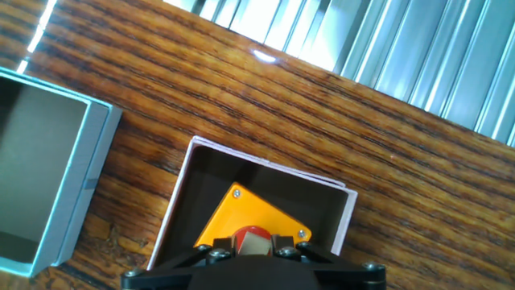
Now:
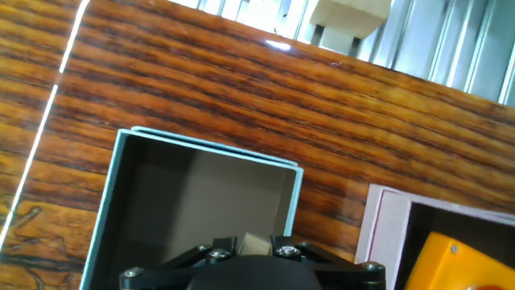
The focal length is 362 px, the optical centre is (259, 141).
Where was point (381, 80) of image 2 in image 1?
[220, 40]
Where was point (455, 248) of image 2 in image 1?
[238, 192]
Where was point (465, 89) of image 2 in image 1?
[303, 57]
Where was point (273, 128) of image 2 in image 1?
[107, 74]
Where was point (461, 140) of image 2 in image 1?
[293, 105]
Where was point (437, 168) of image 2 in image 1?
[266, 130]
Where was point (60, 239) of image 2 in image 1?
out of view
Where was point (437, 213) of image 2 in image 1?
[259, 171]
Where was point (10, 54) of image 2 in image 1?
out of view
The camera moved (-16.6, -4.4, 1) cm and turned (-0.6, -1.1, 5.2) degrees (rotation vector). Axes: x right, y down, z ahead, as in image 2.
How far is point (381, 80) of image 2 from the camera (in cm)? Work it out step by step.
In image 1: (220, 40)
Lens distortion: small
Corrected for the turn = (220, 40) rotated by (0.6, 1.1, -5.2) degrees = (218, 40)
Disparity in x = 218 - 381 = -163 px
Pixels from centre = 218 - 259 = -41 px
Depth = (focal length × move right - pixels from centre × move ahead) / disparity = (362 × (-16.6) - (-41) × 1) / (-163) = (-6009.2 - (-41)) / (-163) = -5968.2 / (-163) = 36.6 cm
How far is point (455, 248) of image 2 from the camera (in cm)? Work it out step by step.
In image 1: (238, 192)
Lens distortion: small
Corrected for the turn = (238, 192) rotated by (0.6, 1.1, -5.2) degrees = (250, 189)
Disparity in x = 250 - 455 = -205 px
Pixels from centre = 250 - 259 = -9 px
Depth = (focal length × move right - pixels from centre × move ahead) / disparity = (362 × (-16.6) - (-9) × 1) / (-205) = (-6009.2 - (-9)) / (-205) = -6000.2 / (-205) = 29.3 cm
